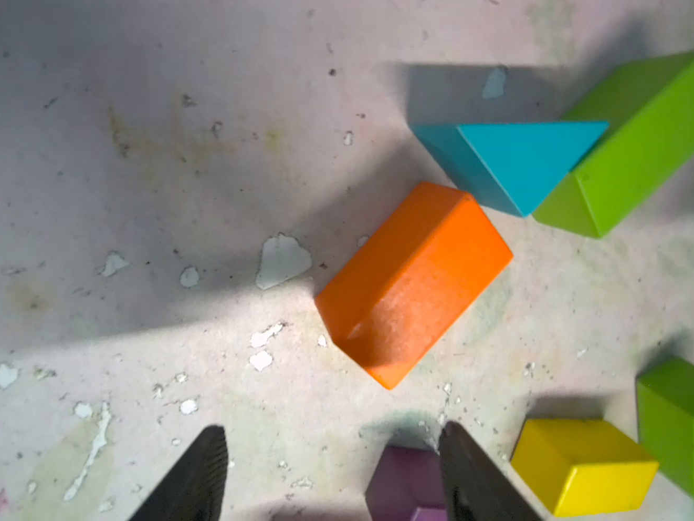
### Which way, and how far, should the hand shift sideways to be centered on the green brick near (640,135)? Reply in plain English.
The TCP must translate sideways to align with the green brick near (640,135), by 9.8cm right.

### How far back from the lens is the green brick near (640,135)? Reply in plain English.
The green brick near (640,135) lies at roughly 11.3cm from the camera.

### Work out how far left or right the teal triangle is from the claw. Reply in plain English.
The side-to-side move that centers the gripper on the teal triangle is 5.7cm right.

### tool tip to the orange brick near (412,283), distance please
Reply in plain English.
The straight-line distance between the gripper tips and the orange brick near (412,283) is 4.1cm.

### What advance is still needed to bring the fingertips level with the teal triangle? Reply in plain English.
Along where the gripper points, the separation between its tips and the teal triangle is 3.9cm.

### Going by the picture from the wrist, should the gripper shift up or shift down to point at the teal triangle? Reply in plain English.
Per the wrist feed, pointing the jaws at the teal triangle needs a move up.

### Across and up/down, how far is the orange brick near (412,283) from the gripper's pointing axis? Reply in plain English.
The sideways and vertical offset from the gripper's axis to the orange brick near (412,283) is 2.3cm right and 2.4cm up.

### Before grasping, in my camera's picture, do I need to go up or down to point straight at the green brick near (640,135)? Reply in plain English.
Per the wrist feed, pointing the jaws at the green brick near (640,135) needs a move up.

